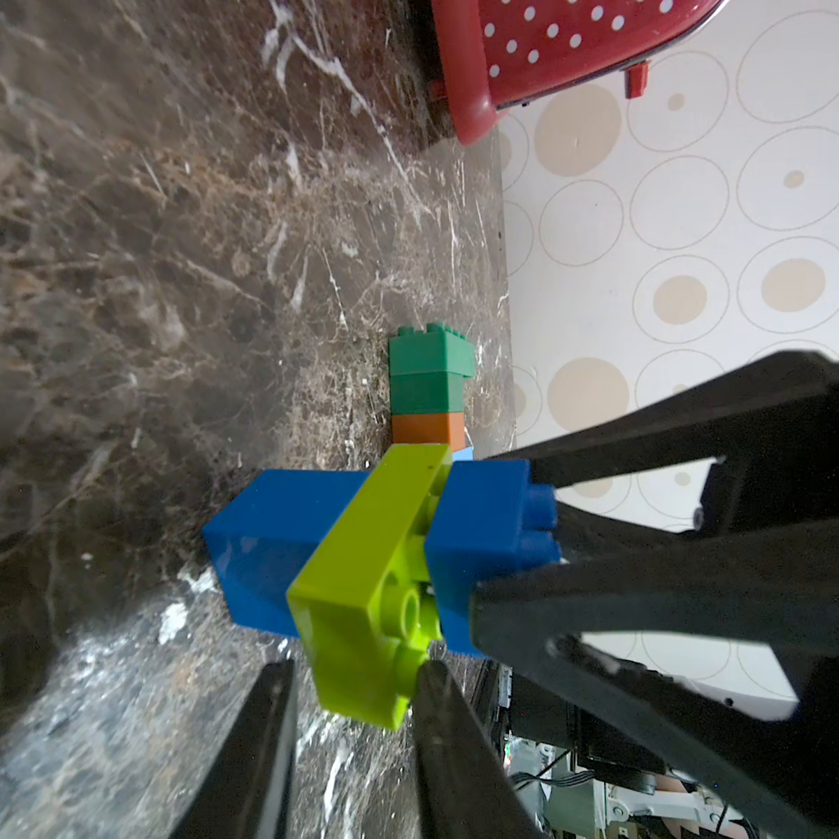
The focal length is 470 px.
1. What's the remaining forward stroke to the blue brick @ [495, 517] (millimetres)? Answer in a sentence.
Moving straight along its axis, the tool tip reaches the level of the blue brick @ [495, 517] after 20 mm.
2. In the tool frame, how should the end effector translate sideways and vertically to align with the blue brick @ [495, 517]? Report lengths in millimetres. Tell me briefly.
The gripper should go 31 mm right and 24 mm up.
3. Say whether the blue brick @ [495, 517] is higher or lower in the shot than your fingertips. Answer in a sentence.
The blue brick @ [495, 517] is higher in the shot.
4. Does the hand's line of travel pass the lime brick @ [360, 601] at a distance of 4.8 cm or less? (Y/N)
Y
